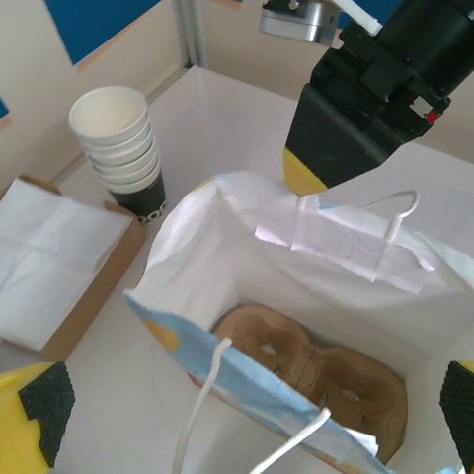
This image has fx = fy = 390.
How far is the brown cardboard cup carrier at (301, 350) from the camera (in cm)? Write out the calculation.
Physical size ≈ 21.0 cm
Edges: (242, 305), (404, 428)
Apparent size = sqrt((404 - 242)^2 + (428 - 305)^2) = 203 px
Distance from the camera = focal length * physical size / apparent size = 390 * 21.0 / 203 = 40.3 cm
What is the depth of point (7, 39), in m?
0.504
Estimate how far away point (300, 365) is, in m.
0.415
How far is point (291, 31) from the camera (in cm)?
23.2
